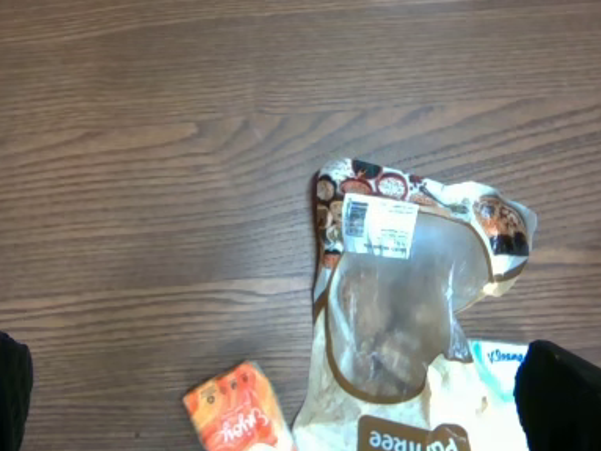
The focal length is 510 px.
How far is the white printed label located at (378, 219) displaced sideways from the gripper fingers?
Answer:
Right 7.1cm
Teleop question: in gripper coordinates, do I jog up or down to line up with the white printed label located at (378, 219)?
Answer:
Down
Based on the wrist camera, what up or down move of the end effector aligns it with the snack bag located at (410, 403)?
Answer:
Down 18.3cm
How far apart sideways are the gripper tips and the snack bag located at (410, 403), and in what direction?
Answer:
Right 8.7cm
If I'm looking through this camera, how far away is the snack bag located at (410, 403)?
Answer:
Approx. 30.8cm
